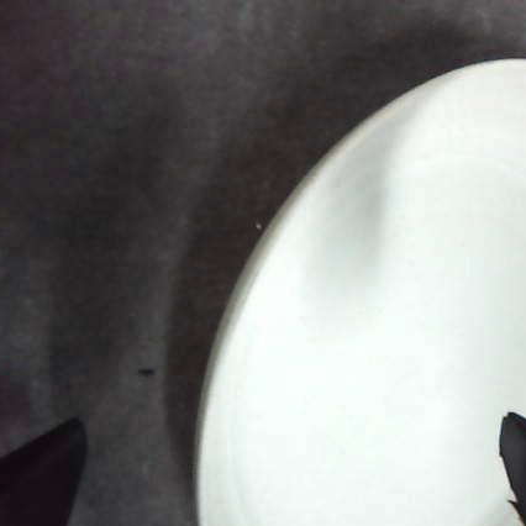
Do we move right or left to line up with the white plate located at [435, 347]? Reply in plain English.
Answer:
Horizontally, the white plate located at [435, 347] is offset from the gripper to the right.
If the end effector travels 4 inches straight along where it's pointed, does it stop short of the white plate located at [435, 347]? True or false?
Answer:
False.
